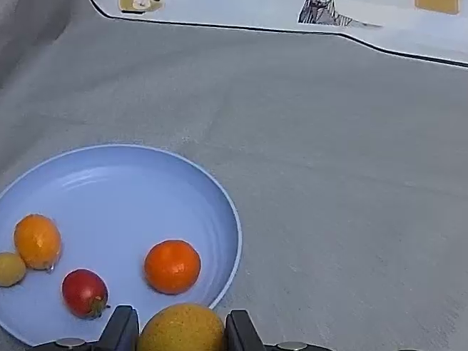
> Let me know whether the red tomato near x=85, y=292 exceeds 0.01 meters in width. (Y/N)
Y
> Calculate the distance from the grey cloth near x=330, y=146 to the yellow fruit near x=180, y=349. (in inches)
14.6 inches
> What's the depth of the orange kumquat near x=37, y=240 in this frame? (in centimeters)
36.9 centimeters
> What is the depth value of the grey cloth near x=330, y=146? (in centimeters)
46.4 centimeters
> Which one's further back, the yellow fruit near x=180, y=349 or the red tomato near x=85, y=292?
the red tomato
